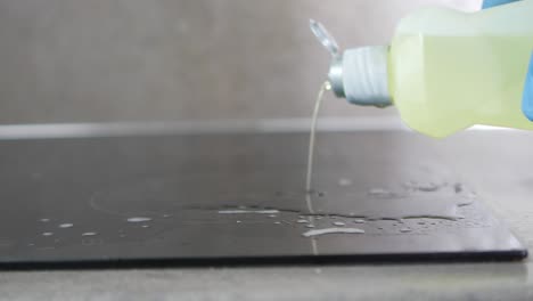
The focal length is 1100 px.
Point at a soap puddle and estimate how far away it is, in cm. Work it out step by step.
Location: (249, 211)
Edge pixels: (219, 211), (278, 212)
Size in pixels = √((278 - 219)² + (212 - 211)²) = 59 px
Physical size ≈ 3.0 cm
Distance = focal length × physical size / size in pixels = 1100 × 3.0 / 59 = 55.9 cm
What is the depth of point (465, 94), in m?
0.55
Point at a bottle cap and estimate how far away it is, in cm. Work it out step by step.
Location: (362, 76)
Edge pixels: (344, 53), (386, 105)
Size in pixels = √((386 - 344)² + (105 - 53)²) = 67 px
Physical size ≈ 3.3 cm
Distance = focal length × physical size / size in pixels = 1100 × 3.3 / 67 = 54.2 cm
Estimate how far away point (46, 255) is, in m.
0.48
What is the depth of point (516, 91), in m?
0.55
